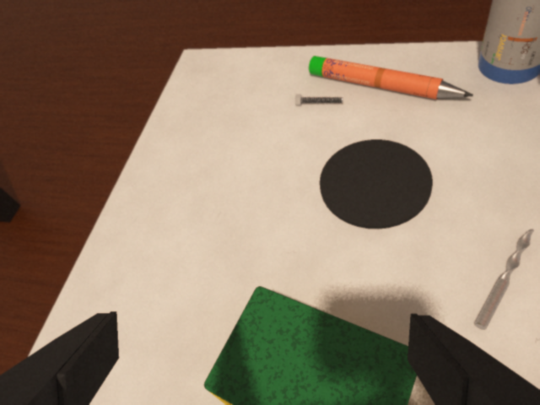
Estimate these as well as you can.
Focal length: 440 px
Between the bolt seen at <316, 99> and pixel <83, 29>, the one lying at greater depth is pixel <83, 29>.
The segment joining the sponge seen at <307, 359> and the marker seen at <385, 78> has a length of 26.1 centimetres.
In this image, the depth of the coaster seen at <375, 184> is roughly 33.7 centimetres.
